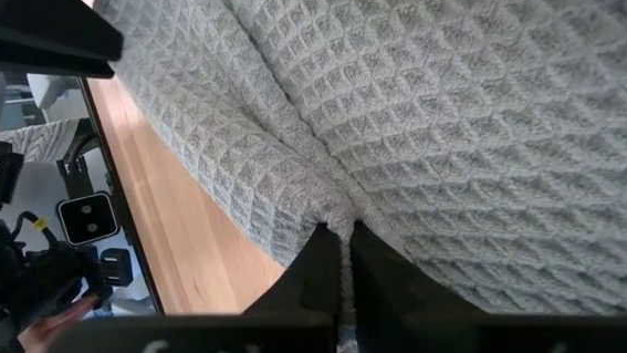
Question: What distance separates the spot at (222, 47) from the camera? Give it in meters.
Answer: 0.13 m

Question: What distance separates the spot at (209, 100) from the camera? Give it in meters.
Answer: 0.13 m

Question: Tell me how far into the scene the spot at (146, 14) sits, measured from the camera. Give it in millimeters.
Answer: 144 mm

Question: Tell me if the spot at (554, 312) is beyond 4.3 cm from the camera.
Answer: Yes

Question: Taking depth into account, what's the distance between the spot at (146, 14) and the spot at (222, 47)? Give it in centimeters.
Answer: 4 cm

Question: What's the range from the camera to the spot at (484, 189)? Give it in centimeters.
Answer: 9 cm

